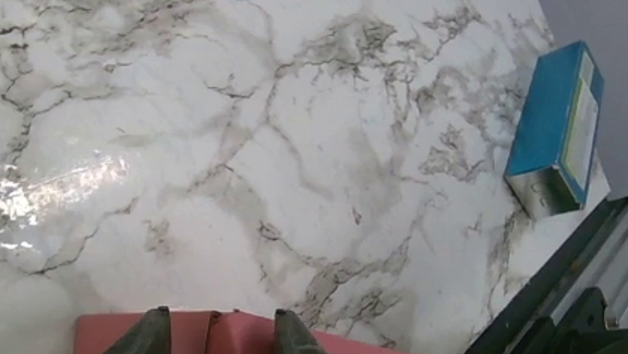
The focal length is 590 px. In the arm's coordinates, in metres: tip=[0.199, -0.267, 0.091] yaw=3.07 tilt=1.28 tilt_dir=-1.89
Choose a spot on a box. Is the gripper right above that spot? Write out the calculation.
Box: at (552, 150)
Spot straight below the gripper: (220, 325)
Error right in the image: about 0.339 m
Error up in the image: about 0.179 m
Image right, in the arm's axes = (cos(yaw), sin(yaw)) = (cos(3.07), sin(3.07)) = (-0.997, 0.072)
Image up, in the arm's axes = (-sin(yaw), cos(yaw)) = (-0.072, -0.997)
Move = error right * image right + error up * image up = 0.339 * (-0.997, 0.072) + 0.179 * (-0.072, -0.997) = (-0.351, -0.154) m
Goal = tip + move = (0.199, -0.267) + (-0.351, -0.154) = (-0.152, -0.421) m
Length of the move = sqrt((-0.351)^2 + (-0.154)^2) = 0.383 m
Lined up (within 0.02 m)? 0.383 >= 0.02, so no
